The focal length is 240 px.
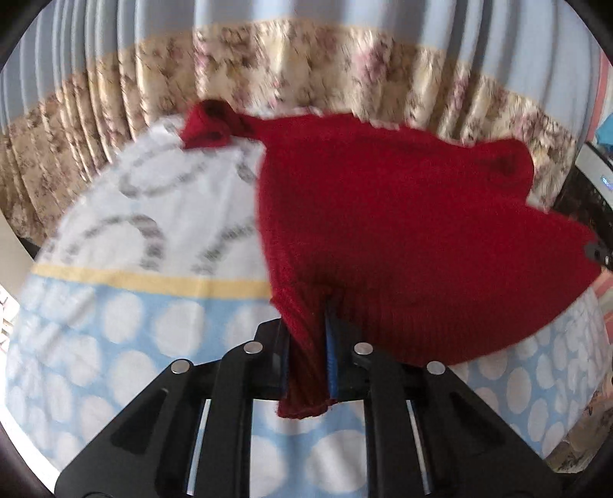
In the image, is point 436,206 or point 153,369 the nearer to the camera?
point 153,369

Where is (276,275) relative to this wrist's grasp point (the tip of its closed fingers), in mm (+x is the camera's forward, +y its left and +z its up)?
(14, 18, 16)

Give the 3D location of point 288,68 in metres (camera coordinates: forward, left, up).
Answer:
(0.487, 0.046, 0.457)

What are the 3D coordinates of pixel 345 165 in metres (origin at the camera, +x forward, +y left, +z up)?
(0.276, -0.048, 0.098)

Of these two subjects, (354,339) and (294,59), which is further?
(294,59)

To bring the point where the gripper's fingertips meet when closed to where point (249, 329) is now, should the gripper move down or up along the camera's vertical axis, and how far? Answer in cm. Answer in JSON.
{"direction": "down", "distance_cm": 2.8}

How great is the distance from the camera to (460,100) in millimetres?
506

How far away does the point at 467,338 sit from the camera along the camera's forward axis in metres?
0.143

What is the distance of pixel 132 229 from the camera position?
219 millimetres

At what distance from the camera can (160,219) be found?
0.233 m

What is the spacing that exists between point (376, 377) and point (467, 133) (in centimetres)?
85.4

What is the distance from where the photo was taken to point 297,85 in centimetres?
53.8

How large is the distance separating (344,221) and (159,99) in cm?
71.5

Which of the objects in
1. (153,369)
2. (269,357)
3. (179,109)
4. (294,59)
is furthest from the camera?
(179,109)

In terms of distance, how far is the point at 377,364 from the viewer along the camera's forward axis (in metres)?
0.068

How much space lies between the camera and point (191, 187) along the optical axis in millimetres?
276

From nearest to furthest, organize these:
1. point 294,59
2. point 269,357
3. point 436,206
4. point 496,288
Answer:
point 269,357, point 496,288, point 436,206, point 294,59

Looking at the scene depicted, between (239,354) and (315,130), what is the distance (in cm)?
35.3

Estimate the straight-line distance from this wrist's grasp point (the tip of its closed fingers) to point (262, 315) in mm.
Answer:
58

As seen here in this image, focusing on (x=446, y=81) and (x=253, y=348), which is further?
(x=446, y=81)

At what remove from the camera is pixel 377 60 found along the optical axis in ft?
1.495

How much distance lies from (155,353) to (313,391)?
132mm

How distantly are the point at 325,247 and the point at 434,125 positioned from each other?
0.715 m

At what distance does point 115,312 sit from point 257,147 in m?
0.310

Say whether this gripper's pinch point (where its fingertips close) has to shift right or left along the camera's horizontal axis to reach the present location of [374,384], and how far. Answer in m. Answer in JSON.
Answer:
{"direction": "right", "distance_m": 0.021}

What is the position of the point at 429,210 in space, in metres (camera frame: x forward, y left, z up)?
(0.235, -0.137, 0.039)

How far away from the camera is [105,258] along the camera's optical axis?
18.8 centimetres
